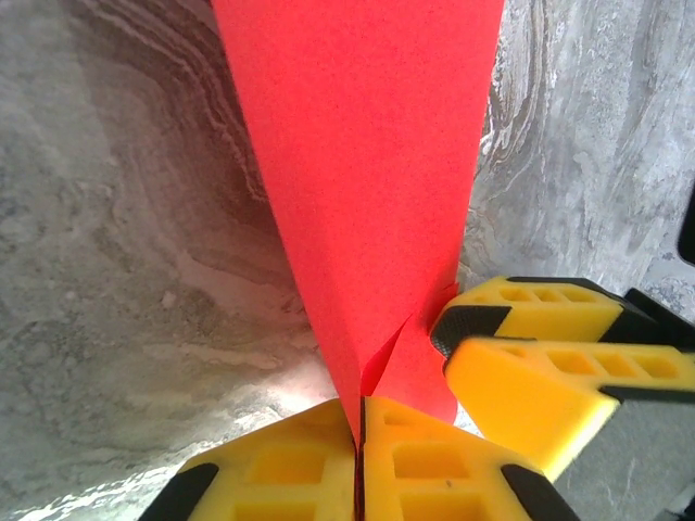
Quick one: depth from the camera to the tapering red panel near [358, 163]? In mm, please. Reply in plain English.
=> The camera's distance to the tapering red panel near [358, 163] comes out to 91 mm.
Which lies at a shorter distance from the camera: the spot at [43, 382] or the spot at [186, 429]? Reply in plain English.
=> Checking the spot at [43, 382] against the spot at [186, 429], the one with less depth is the spot at [43, 382].
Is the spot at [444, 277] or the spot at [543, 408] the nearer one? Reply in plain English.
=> Between the spot at [444, 277] and the spot at [543, 408], the one closer to the camera is the spot at [543, 408].
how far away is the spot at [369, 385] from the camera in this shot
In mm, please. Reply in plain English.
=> From the lens, the spot at [369, 385] is about 123 mm away.
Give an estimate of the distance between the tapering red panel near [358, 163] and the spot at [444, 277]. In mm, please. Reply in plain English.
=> The actual distance between the tapering red panel near [358, 163] and the spot at [444, 277] is close to 59 mm.
